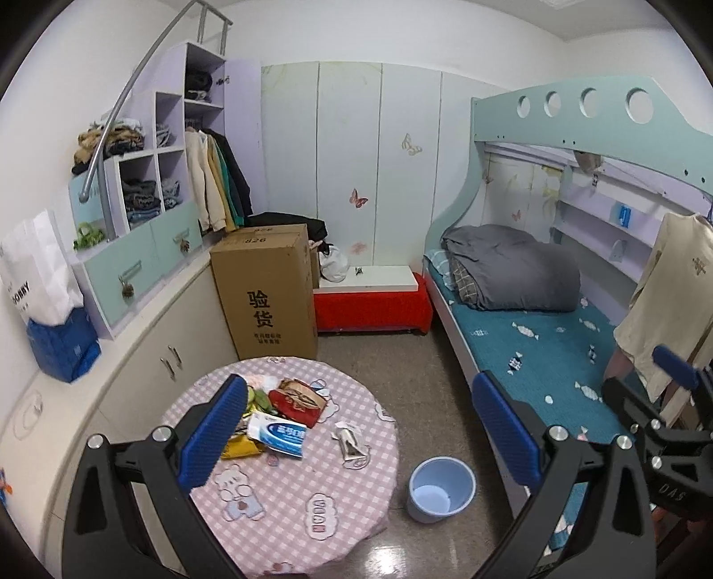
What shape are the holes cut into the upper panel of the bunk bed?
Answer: Round
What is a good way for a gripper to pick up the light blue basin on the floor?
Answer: Pinch it gently by the rim and keep it level while lifting.
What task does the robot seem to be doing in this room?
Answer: It seems to be tidying up the packages and litter on the table.
Checking: how far is the light blue bin @ x=439, y=489 from my camera right now in m? Digits only.
Answer: 0.94
